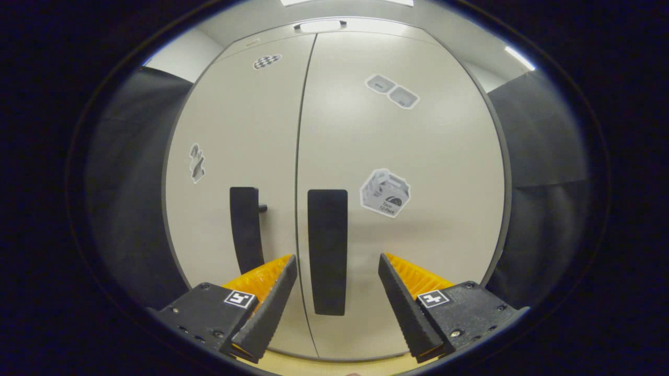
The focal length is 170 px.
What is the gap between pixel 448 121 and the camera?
0.474ft

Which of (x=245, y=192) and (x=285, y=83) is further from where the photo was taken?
(x=285, y=83)

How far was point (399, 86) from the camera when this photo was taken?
5.89 inches

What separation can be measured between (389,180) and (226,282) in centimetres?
25.7

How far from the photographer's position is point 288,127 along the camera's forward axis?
0.159 m

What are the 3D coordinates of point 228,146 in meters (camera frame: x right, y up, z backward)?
(-0.127, 0.061, -0.162)

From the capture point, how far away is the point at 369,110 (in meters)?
0.153

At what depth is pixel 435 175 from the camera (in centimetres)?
14.7

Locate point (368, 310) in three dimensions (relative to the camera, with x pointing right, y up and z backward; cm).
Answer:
(4.0, -16.4, -15.2)

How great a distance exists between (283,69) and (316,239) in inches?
9.51

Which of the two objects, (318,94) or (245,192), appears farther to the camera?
(318,94)

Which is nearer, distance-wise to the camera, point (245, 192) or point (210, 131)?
point (245, 192)

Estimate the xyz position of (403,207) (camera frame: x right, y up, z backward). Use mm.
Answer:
(65, -17, -150)

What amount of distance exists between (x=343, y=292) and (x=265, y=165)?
0.159m

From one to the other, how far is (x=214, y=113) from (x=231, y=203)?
0.164 m

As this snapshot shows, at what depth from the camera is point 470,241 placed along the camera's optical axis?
0.140 meters

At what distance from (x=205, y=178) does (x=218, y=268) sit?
0.452ft

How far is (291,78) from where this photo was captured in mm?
160

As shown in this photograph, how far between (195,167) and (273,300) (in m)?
0.207

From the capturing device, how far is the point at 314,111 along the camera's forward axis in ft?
0.515

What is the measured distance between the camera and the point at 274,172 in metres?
0.160
